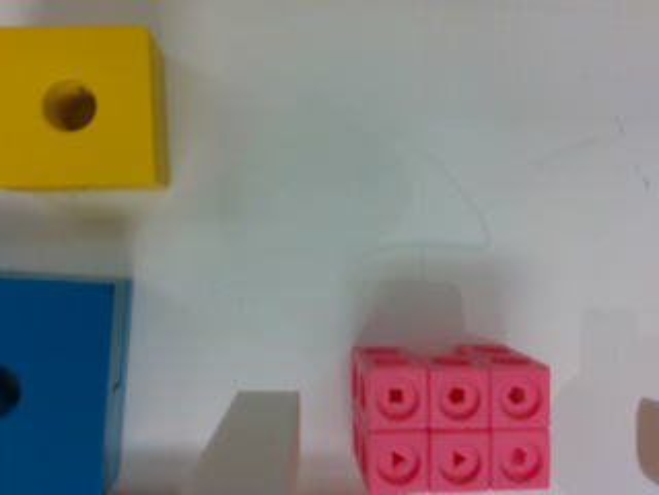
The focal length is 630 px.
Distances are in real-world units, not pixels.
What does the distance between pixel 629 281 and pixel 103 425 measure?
0.647 feet

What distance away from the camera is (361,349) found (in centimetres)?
23.3

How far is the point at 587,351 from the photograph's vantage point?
0.24m

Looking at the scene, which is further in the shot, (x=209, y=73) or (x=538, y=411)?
(x=209, y=73)

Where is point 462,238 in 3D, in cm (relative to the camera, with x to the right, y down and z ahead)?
(5.0, -0.3, 24.0)

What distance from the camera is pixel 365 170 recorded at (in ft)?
0.78

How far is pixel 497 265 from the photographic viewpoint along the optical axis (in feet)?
0.79

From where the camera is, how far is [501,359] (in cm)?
21.4

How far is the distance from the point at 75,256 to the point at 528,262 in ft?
0.55

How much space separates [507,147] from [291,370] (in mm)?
117

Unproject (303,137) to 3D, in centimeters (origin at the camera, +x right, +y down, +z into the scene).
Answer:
(-1.0, -4.0, 23.5)

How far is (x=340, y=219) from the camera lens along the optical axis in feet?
0.77

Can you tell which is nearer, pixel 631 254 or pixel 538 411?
pixel 538 411

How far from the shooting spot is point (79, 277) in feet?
0.74

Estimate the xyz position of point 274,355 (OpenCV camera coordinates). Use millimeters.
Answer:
(-21, 41, 234)

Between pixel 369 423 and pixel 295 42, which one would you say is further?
pixel 295 42

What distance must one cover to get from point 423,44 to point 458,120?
0.103ft

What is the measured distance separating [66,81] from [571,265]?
0.624ft

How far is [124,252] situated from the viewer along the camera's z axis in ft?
0.75

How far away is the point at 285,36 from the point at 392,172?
0.06 metres

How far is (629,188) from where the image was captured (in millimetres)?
246
